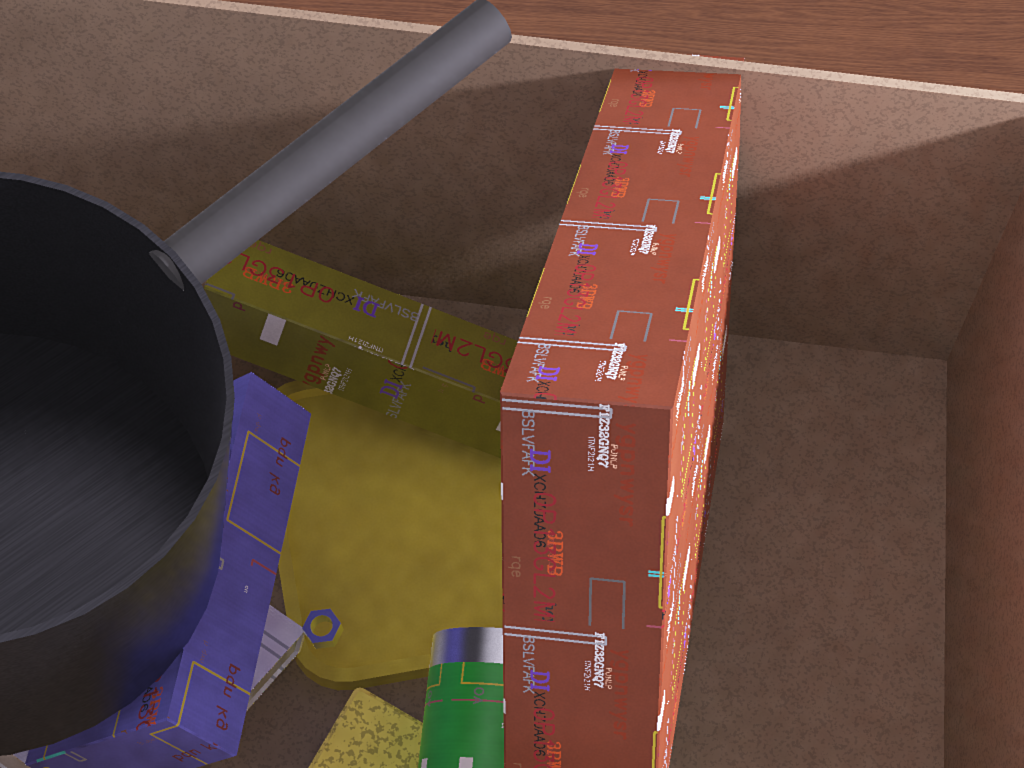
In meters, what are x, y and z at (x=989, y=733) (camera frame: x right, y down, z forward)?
(0.208, 0.152, 0.849)

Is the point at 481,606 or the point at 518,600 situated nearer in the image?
the point at 518,600

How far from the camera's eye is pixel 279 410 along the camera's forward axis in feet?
2.87

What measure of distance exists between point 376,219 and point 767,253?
20.0 cm

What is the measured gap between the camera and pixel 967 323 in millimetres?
1006

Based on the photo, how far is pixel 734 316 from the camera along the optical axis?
1037mm

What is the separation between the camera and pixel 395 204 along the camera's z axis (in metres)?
0.99

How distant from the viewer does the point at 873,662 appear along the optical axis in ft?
3.15

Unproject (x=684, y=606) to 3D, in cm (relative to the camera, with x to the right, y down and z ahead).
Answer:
(6.9, 8.9, 78.0)

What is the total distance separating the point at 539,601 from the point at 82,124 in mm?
415

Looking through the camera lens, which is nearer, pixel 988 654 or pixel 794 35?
pixel 988 654

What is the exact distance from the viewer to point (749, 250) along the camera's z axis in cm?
98.4

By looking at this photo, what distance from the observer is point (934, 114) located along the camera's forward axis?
2.875 ft

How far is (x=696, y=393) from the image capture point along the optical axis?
2.428 ft

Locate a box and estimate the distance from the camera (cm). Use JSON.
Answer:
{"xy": [363, 343], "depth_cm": 95.2}

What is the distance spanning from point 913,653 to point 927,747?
4.8cm

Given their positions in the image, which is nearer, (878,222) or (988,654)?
(988,654)

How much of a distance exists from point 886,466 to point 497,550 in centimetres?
20.9
